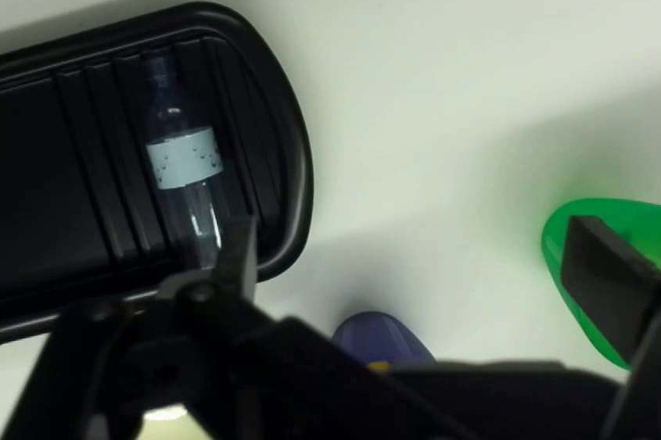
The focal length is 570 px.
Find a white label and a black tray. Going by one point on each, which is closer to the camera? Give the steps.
White label: at (185, 157), depth: about 29.8 cm
Black tray: at (7, 226), depth: about 34.7 cm
Comparison: 29.8 < 34.7
Closer to the camera: white label
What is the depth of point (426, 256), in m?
0.347
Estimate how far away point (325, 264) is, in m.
0.349
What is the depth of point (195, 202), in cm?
31.4
